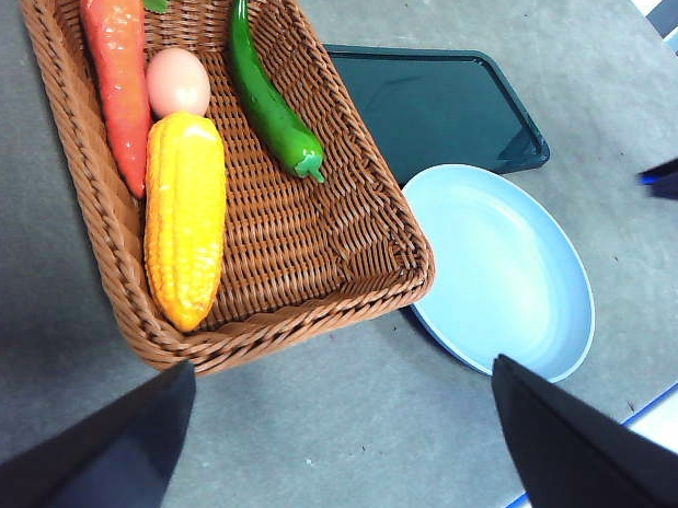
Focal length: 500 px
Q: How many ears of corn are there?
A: One
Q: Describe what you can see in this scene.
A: A brown wicker basket on a grey surface holds a yellow ear of corn, a long green pepper, a red-orange carrot and a pale pink egg. Beside it are a light blue round plate and a dark green rectangular tray. Two dark gripper fingers show at the bottom of the view.
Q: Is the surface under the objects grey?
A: Yes, it is grey.
Q: Between the red-orange carrot at x=118, y=76 and pixel x=48, y=454, how far is it?
A: 28.9 centimeters
